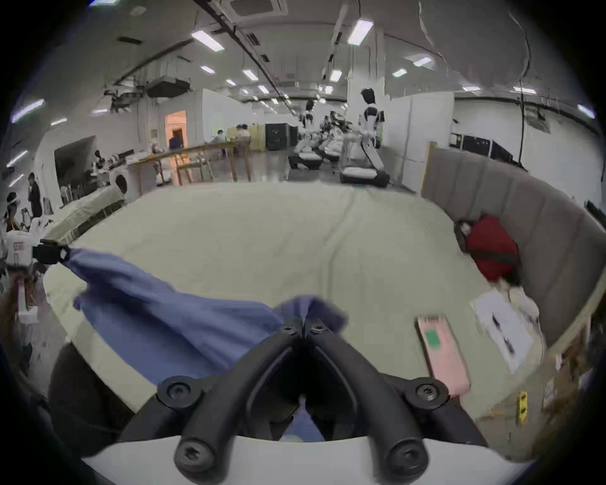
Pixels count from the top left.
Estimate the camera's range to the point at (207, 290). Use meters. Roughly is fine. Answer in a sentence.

Seen from the camera, the point at (207, 290) lies at a depth of 0.30 m.

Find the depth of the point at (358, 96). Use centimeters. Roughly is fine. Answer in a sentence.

The distance between the lens and the point at (358, 96) is 406 cm.

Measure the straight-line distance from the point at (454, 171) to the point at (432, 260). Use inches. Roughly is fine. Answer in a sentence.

The straight-line distance between the point at (454, 171) and the point at (432, 260) is 23 in.

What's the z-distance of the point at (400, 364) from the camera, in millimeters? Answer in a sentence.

The range from the camera to the point at (400, 364) is 196 mm.

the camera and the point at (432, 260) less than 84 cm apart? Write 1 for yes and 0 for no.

1

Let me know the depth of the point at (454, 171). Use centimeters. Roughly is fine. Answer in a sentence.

From the viewpoint of this photo, the point at (454, 171) is 61 cm away.

